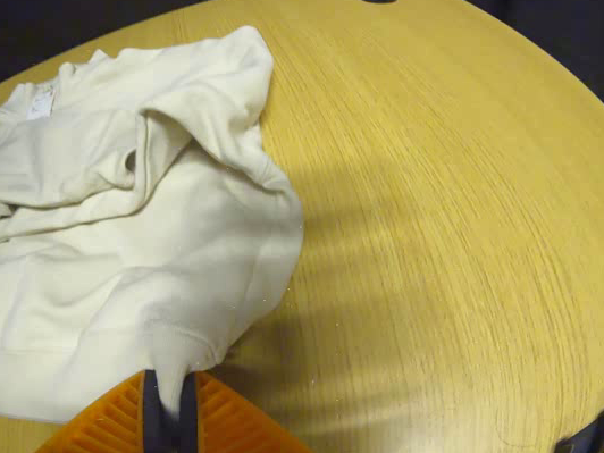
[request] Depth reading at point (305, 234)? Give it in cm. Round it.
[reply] 22
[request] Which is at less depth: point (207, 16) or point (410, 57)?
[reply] point (410, 57)
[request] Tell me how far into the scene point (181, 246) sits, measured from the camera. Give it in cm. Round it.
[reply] 21
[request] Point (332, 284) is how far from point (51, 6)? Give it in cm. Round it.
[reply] 57
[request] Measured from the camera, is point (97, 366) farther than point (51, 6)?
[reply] No.
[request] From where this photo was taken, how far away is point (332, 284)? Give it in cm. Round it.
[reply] 20
